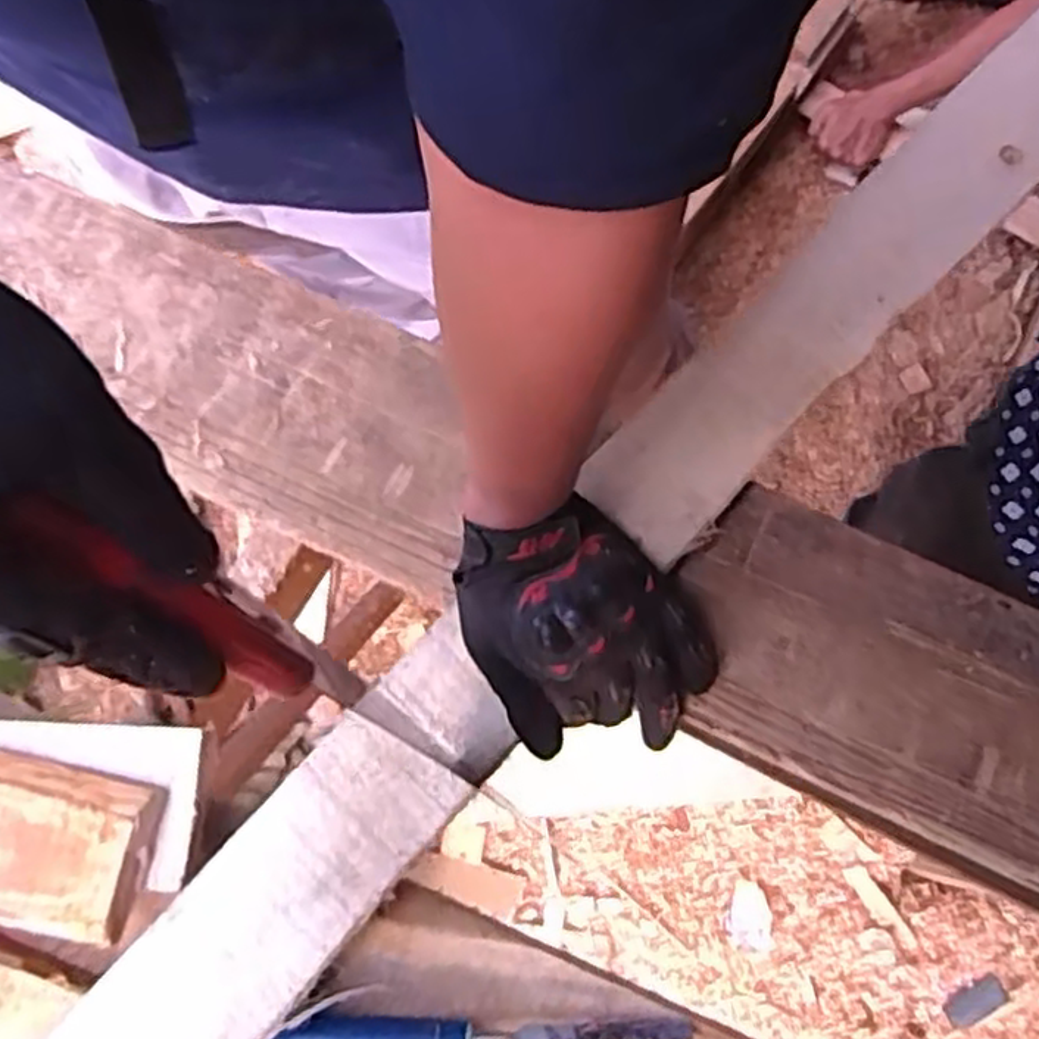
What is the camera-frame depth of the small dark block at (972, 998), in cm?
117.7
